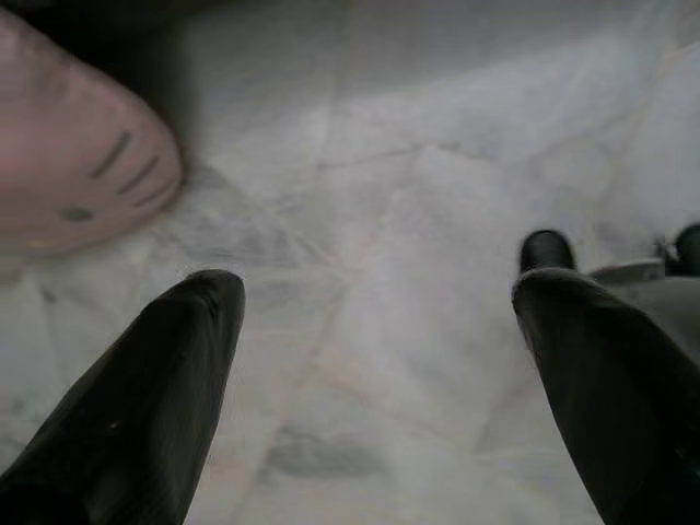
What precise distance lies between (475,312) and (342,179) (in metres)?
0.257

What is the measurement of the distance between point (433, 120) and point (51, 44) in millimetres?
429

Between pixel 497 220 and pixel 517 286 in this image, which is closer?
pixel 517 286

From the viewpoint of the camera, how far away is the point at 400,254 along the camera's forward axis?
0.616m

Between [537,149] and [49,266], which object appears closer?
[537,149]

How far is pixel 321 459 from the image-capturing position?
2.218ft

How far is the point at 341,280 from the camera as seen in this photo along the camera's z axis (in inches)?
25.01

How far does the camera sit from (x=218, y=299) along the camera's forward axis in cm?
8.5

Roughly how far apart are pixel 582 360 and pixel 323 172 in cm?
57.2

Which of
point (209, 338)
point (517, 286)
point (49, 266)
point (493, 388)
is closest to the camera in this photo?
point (209, 338)

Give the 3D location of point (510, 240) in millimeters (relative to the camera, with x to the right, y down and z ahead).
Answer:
(209, -28, 587)

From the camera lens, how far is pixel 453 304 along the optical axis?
2.001ft

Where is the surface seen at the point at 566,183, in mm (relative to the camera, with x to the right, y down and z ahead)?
(274, -100, 568)

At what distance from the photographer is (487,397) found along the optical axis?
24.24 inches

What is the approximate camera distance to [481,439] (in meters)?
0.624

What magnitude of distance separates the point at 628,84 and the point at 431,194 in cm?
27.3

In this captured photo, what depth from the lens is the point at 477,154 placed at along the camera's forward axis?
0.584 m

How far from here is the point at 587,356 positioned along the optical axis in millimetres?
73

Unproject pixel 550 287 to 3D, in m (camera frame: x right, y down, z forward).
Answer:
(0.040, 0.005, 0.090)

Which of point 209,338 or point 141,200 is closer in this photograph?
point 209,338

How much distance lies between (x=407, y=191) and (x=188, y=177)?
1.075 feet

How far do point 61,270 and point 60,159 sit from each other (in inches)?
16.29

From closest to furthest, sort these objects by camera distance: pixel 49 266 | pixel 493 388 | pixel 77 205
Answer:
pixel 77 205, pixel 493 388, pixel 49 266
